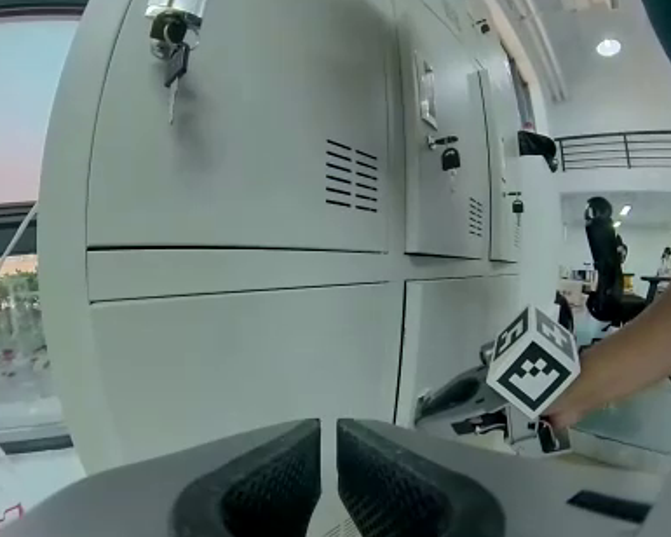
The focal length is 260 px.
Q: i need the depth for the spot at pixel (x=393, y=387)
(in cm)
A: 30.2 centimetres
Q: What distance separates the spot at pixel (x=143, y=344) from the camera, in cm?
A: 13.7 centimetres
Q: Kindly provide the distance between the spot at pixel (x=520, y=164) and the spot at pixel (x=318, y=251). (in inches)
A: 31.3 inches
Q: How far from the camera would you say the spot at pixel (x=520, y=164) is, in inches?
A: 27.1 inches
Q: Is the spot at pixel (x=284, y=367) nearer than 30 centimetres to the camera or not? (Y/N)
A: Y
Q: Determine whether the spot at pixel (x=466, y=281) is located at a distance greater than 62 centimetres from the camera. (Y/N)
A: N
